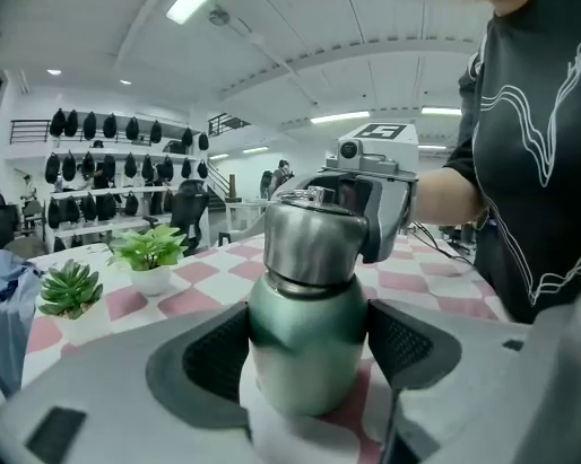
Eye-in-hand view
Could you tell me how far apart the point at (350, 346) and the point at (439, 163) really are, in millimeters? Just the number.
6679

When you look at this photo, can you tell me which of the two, the bottle at (305, 369) or the point at (197, 186), is positioned farther away from the camera that took it?
point at (197, 186)

If I'm looking through this camera, how far away is the point at (366, 174), in millimeters? Just the number.
151

